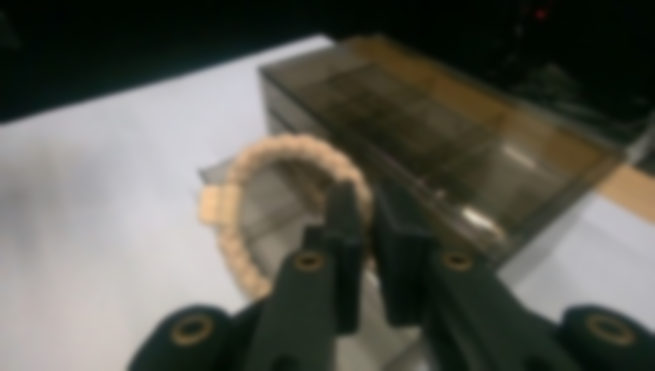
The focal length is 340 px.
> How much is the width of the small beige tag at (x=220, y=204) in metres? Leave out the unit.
0.013
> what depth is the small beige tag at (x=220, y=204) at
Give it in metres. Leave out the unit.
0.095
